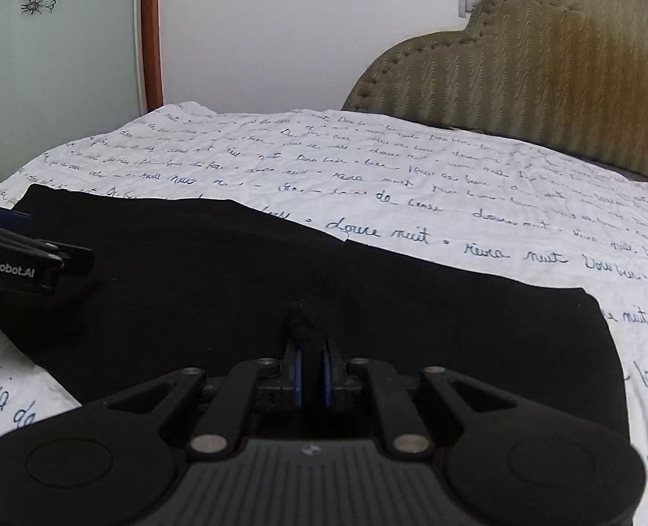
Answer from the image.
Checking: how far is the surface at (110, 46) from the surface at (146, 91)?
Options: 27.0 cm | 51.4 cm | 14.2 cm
27.0 cm
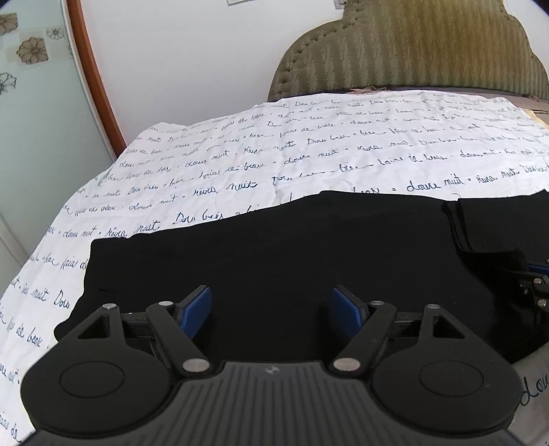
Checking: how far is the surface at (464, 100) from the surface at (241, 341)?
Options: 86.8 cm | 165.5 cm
86.8 cm
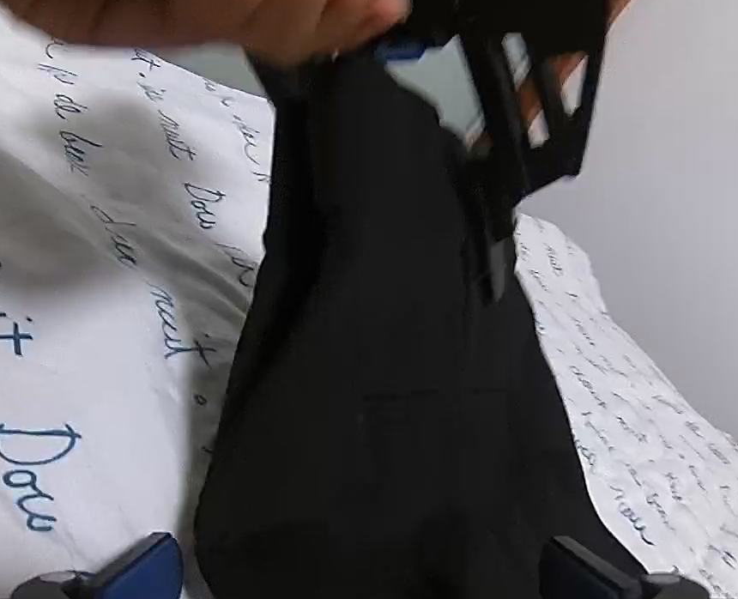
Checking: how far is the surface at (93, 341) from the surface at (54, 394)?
3.0 cm
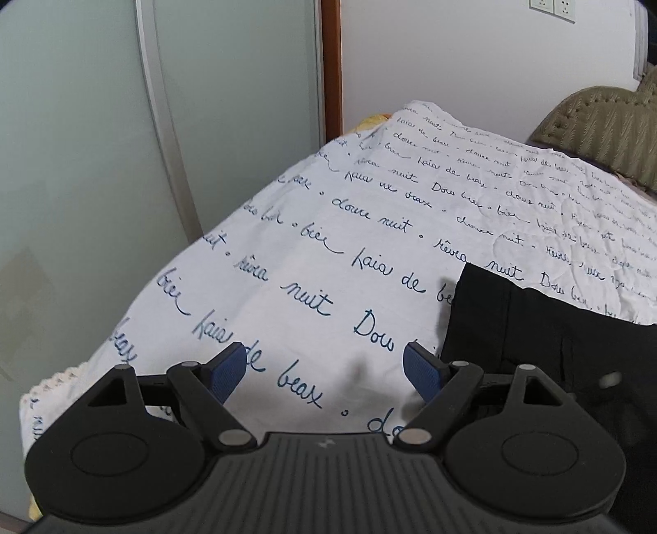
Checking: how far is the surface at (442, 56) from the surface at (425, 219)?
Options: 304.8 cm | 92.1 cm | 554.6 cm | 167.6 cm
92.1 cm
